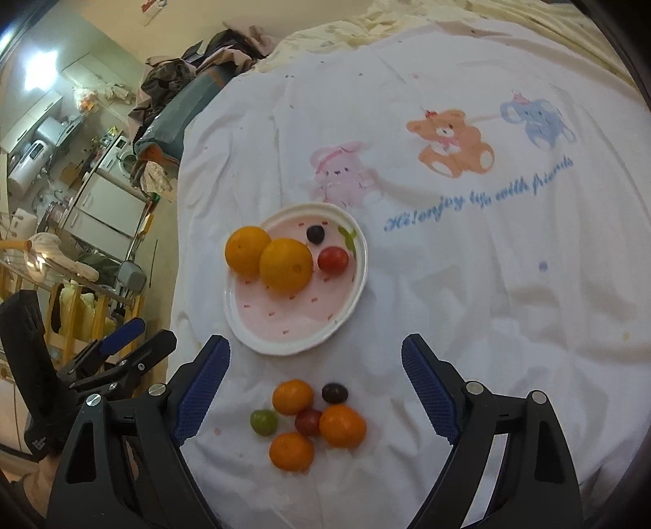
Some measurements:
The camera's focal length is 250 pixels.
Prompt: i need the depth for the red tomato near (333, 259)
Answer in inches. Use a full sentence.
Response: From the lens, the red tomato near (333, 259) is about 10.7 inches away.

Prompt: The dark grape near (335, 392) is how far from the camera? Answer in inches. Use a full sentence.
Response: The scene depth at the dark grape near (335, 392) is 8.7 inches.

Prompt: Of the green fruit near (263, 421) and the pink plate near (284, 321), which has the smaller depth? Use a full sentence.
Response: Comparing the green fruit near (263, 421) and the pink plate near (284, 321), the smaller distance from the camera belongs to the green fruit.

Prompt: Estimate depth: the dark red fruit near (307, 421). Answer in inches. Use a full sentence.
Response: The distance between the lens and the dark red fruit near (307, 421) is 8.4 inches.

Prompt: Looking at this photo, is pixel (480, 128) farther from the camera than pixel (130, 202)?
Response: nope

Prompt: Which is the more distant of pixel (113, 205) and pixel (291, 304)? Use a full sentence.
Response: Between pixel (113, 205) and pixel (291, 304), the more distant from the lens is pixel (113, 205).

Prompt: Which one is less deep in the scene, pixel (224, 64) or pixel (332, 397)? Use a full sentence.
Response: Out of pixel (224, 64) and pixel (332, 397), closest to the camera is pixel (332, 397).

Prompt: Roughly how far is pixel (480, 128) from the green fruit near (263, 421) in the actual scene? Answer in inches. Use a full sentence.
Response: As the crow flies, pixel (480, 128) to the green fruit near (263, 421) is 17.8 inches.

